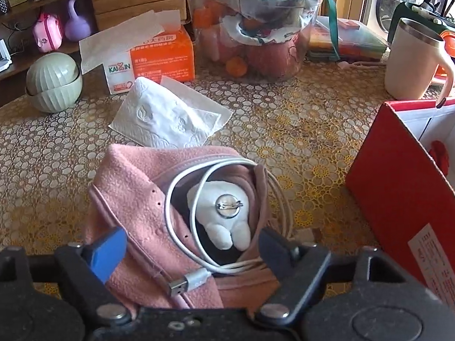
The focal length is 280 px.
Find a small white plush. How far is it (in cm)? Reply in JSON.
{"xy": [222, 214], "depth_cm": 18.6}
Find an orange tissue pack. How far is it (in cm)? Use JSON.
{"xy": [158, 58], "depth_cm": 34.9}
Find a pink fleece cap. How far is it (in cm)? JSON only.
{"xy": [132, 188], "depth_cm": 19.0}
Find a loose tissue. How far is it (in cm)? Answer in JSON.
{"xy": [169, 117], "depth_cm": 32.0}
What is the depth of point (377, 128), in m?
0.20
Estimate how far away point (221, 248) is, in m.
0.18
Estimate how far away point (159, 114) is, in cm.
32.2
